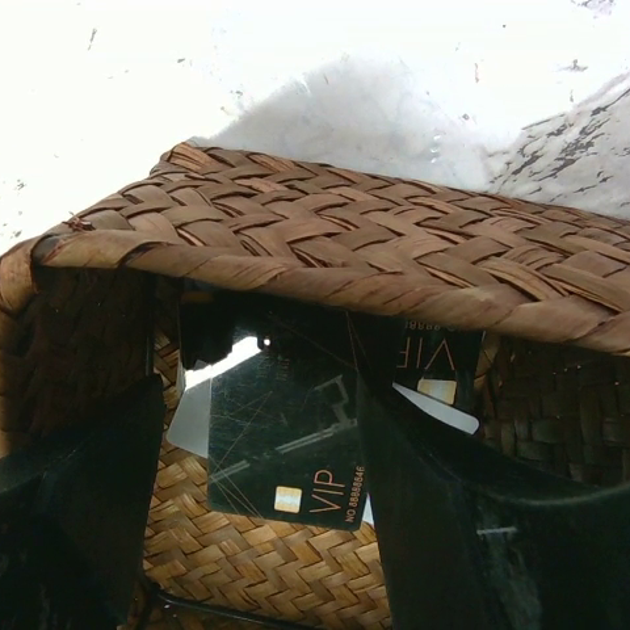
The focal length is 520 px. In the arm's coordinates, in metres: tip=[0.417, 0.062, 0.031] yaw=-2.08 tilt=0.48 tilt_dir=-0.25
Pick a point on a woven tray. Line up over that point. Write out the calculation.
Woven tray: pixel (555, 276)
Going straight down, the gripper lands at: (263, 370)
Offset right in the image ≈ 0.058 m
Offset up in the image ≈ 0.051 m
Image right, in the arm's axes = (cos(yaw), sin(yaw)) = (cos(-2.08), sin(-2.08)) = (-0.487, -0.873)
Image up, in the arm's axes = (-sin(yaw), cos(yaw)) = (0.873, -0.487)
Move = offset right × image right + offset up × image up = 0.058 × (-0.487, -0.873) + 0.051 × (0.873, -0.487) = (0.016, -0.075) m
New position = tip + move = (0.417, 0.062) + (0.016, -0.075) = (0.433, -0.013) m
Distance to move = √(0.016² + (-0.075)²) = 0.077 m
Already lined up (within 0.02 m)? 0.077 ≥ 0.02, so no
